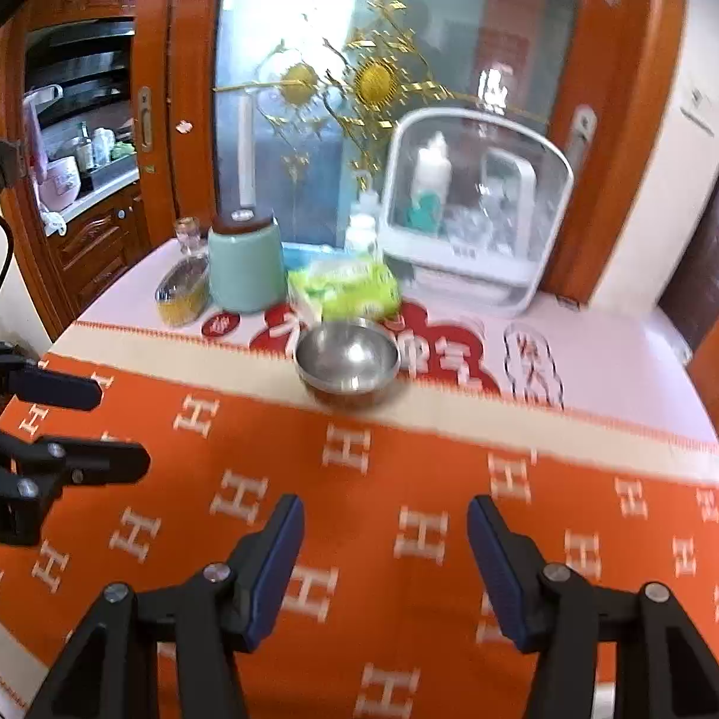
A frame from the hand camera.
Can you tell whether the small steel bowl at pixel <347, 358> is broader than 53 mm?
Yep.
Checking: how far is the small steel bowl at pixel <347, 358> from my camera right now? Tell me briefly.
395 mm from the camera.
